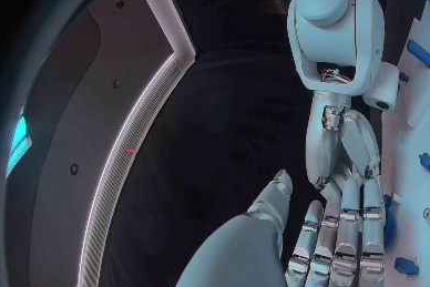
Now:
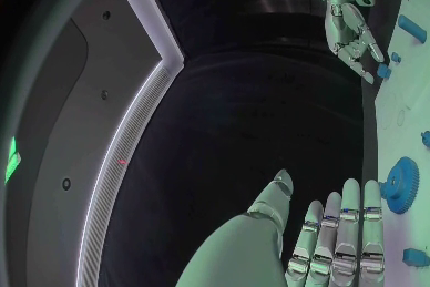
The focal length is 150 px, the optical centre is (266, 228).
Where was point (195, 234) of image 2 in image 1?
[200, 227]
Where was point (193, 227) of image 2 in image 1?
[198, 221]
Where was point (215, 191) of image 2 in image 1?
[221, 187]
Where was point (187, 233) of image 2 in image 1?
[192, 226]
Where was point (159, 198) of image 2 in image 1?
[165, 190]
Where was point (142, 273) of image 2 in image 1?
[145, 261]
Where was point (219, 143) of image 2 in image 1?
[228, 140]
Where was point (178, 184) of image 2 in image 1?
[186, 177]
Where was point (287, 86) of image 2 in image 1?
[296, 89]
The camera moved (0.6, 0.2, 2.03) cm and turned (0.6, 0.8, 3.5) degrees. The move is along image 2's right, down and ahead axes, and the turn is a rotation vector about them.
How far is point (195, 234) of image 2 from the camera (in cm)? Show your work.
Same point in image 1: (200, 227)
Lens distortion: too large to triangulate
Estimated depth ≈ 64.5 cm
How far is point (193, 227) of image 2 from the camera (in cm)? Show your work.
Same point in image 1: (198, 221)
Lens distortion: too large to triangulate
Estimated depth ≈ 65.3 cm
